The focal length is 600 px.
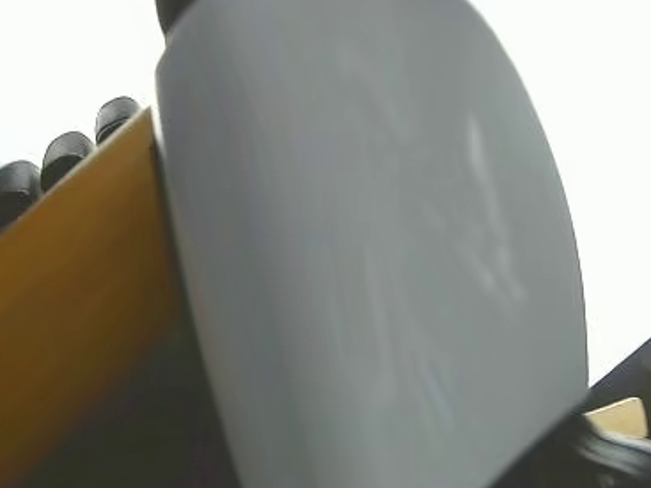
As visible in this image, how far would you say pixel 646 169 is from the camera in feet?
1.637

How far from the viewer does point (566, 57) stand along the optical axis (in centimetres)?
38.9

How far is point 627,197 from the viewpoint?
1.660 ft

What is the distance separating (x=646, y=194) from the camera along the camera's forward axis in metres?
0.518

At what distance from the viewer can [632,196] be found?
50.9cm
